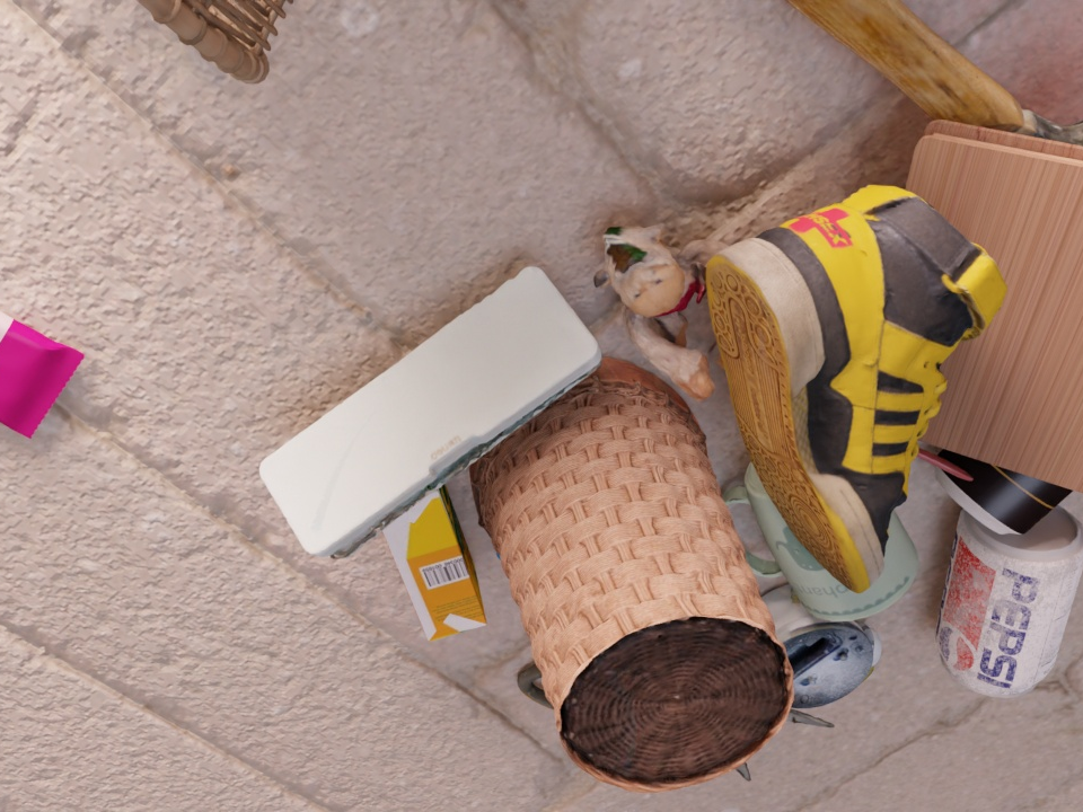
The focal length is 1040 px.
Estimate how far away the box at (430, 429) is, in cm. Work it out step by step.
Edges: (285, 520), (572, 309)
True size: about 20.0 cm
Size in pixels = sqrt((572 - 285)^2 + (520 - 309)^2) = 356 px
Depth = focal length * true size / size in pixels = 1040 * 20.0 / 356 = 58.4 cm
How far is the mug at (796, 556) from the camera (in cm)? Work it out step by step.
Edges: (724, 499), (919, 567)
True size: about 13.6 cm
Size in pixels = sqrt((919 - 724)^2 + (567 - 499)^2) = 207 px
Depth = focal length * true size / size in pixels = 1040 * 13.6 / 207 = 68.3 cm
